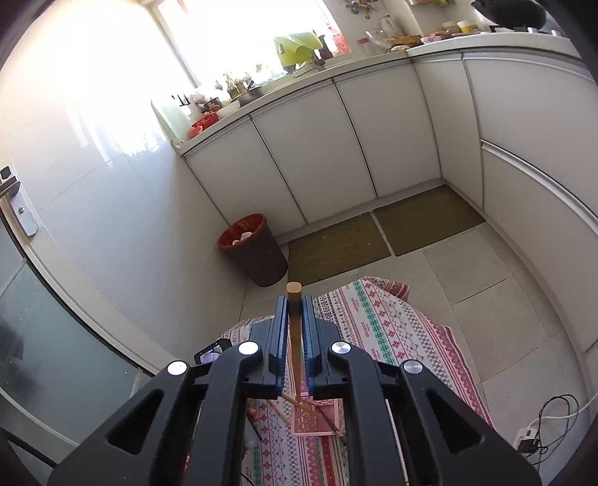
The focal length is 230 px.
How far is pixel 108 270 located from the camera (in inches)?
19.13

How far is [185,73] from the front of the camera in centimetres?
118.8

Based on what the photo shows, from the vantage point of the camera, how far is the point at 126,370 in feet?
1.19

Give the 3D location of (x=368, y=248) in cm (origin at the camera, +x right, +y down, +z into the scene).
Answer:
(33.7, 1.0, 103.0)

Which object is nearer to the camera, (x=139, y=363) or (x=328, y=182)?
(x=139, y=363)

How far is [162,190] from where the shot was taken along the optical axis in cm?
81.4

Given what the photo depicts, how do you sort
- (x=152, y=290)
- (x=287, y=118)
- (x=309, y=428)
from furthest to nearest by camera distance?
(x=287, y=118) → (x=152, y=290) → (x=309, y=428)

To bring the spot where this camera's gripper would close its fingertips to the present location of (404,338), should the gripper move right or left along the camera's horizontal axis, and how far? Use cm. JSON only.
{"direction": "right", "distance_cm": 22.3}

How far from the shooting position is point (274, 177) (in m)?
1.08

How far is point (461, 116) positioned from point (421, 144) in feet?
1.11

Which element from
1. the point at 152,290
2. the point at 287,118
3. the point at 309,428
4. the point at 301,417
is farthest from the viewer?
the point at 287,118

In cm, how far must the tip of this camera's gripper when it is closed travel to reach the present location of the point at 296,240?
120.6

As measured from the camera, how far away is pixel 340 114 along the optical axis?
885 millimetres

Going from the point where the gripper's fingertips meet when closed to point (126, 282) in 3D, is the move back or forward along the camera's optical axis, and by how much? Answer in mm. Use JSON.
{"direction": "forward", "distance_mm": 410}

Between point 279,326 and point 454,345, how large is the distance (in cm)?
45.2

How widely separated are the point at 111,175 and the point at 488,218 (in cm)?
147.4

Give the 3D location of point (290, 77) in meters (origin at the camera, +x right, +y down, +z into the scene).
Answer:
(-0.030, -1.060, 1.165)

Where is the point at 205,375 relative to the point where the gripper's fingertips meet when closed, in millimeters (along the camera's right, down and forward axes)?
(-33, 9, -62)

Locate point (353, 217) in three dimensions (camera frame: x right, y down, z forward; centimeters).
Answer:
(32.0, -16.0, 124.7)

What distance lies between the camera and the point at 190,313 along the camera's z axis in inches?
30.12

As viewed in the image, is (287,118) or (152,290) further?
(287,118)

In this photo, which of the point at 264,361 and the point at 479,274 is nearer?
the point at 264,361

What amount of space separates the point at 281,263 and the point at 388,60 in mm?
1110

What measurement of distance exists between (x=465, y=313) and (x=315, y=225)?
891 millimetres

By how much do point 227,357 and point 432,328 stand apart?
1.510 feet

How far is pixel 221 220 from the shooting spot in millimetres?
1198

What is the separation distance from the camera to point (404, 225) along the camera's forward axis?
40.47 inches
